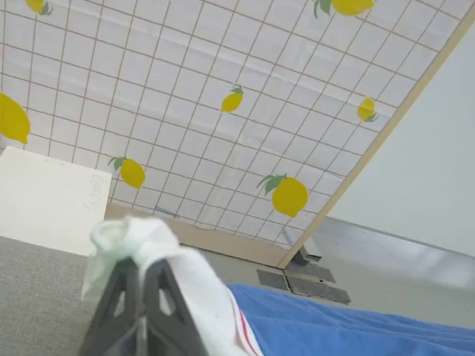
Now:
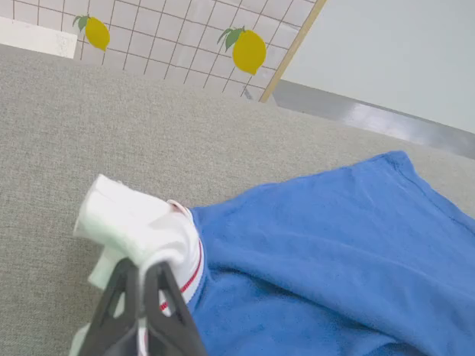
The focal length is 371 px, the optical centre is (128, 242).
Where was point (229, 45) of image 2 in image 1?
[269, 189]
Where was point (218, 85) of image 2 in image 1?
[254, 225]
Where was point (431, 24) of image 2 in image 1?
[471, 168]
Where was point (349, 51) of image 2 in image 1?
[386, 190]
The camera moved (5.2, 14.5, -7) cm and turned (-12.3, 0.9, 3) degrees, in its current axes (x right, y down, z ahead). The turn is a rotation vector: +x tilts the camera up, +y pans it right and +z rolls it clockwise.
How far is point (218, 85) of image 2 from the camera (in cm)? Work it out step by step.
Same point in image 1: (254, 225)
Lens distortion: small
Corrected for the turn = (254, 225) rotated by (12.3, -0.9, -3) degrees = (249, 137)
Parallax in y = 137 - 85 = 52 px
Pixels from centre = 137 - 242 = -105 px
Depth = (focal length · move down - pixels from centre · move ahead) / parallax = (371 · 14.5 - (-105) · (-7)) / 52 = (5379.5 - 735) / 52 = 4644.5 / 52 = 89.3 cm
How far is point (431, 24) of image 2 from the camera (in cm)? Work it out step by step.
Same point in image 1: (471, 168)
Lens distortion: too large to triangulate
Estimated depth ≈ 93.3 cm
